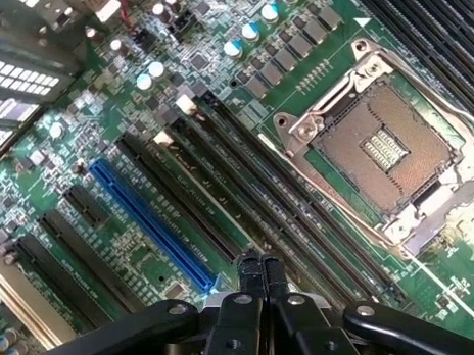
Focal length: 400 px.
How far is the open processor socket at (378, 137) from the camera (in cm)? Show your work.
True size ≈ 8.4 cm
Edge pixels: (331, 88), (448, 210)
Size in the image = √((448 − 331)² + (210 − 88)²) = 169 px
Distance from the camera = focal length × true size ÷ size in the image = 400 × 8.4 ÷ 169 = 19.9 cm
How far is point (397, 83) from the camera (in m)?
0.206
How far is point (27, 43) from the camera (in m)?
0.178
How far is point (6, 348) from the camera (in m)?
0.220
